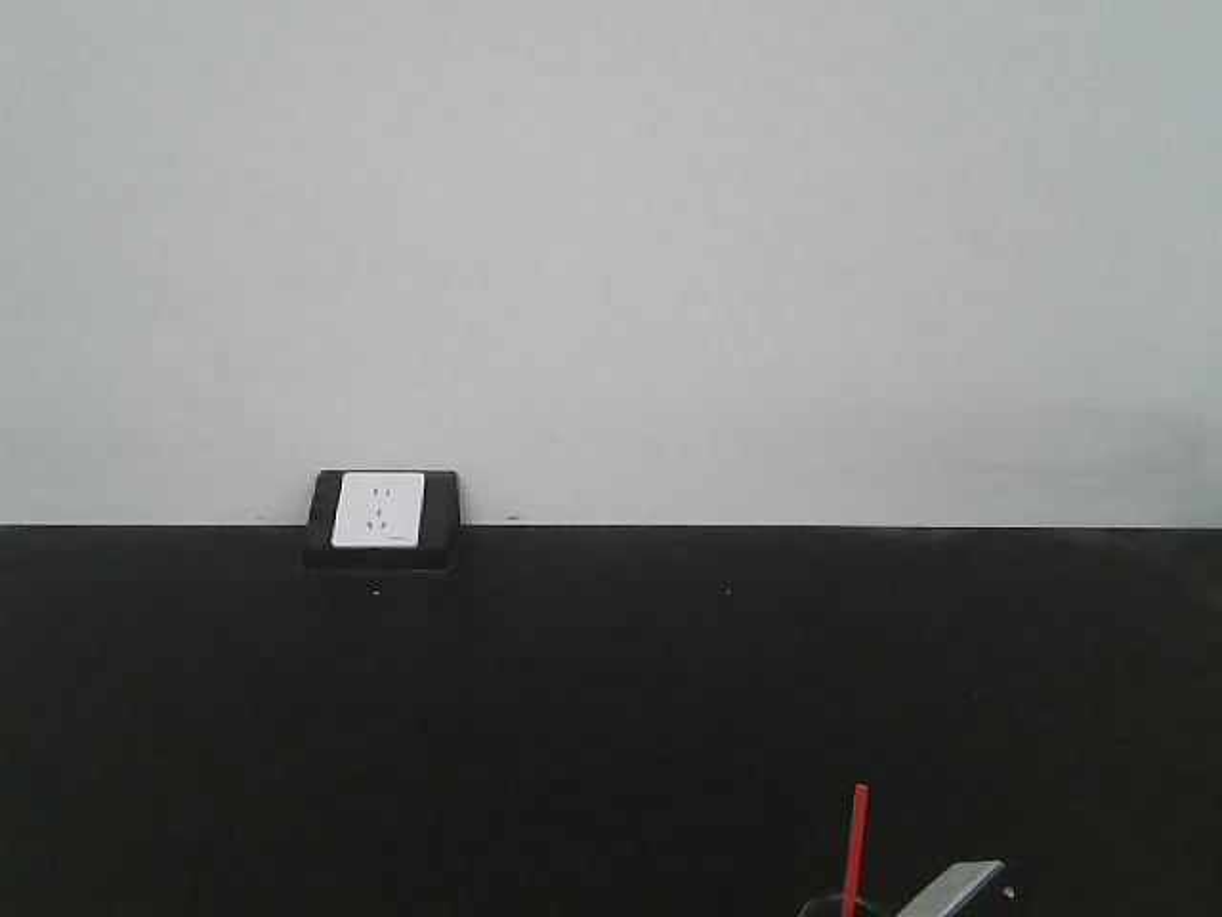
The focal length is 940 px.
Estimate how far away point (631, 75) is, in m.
0.86
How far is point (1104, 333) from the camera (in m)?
0.96
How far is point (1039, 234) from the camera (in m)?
0.92
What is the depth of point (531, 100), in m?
0.86
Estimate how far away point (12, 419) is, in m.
0.98
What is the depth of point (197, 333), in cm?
96.0
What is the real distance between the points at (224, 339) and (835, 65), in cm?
65.4
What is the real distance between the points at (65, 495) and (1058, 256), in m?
1.07
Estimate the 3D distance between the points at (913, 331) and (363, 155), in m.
0.57
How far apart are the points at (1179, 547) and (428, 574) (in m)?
0.80
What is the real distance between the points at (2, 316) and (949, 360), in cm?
95.9
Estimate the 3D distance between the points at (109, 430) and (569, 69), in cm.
61.1
